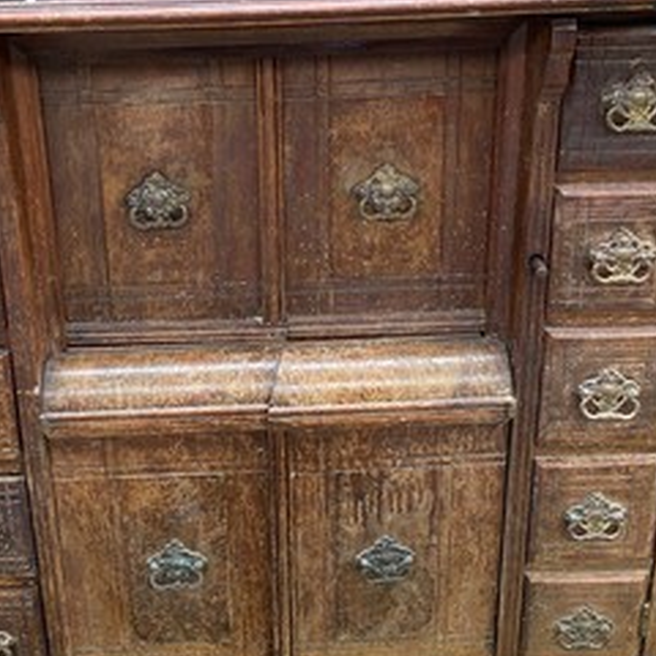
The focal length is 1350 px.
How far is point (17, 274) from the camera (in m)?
1.00
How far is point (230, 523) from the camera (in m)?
1.09
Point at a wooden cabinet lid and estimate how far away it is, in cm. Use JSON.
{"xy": [277, 386], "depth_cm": 104.5}
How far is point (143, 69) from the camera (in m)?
0.99
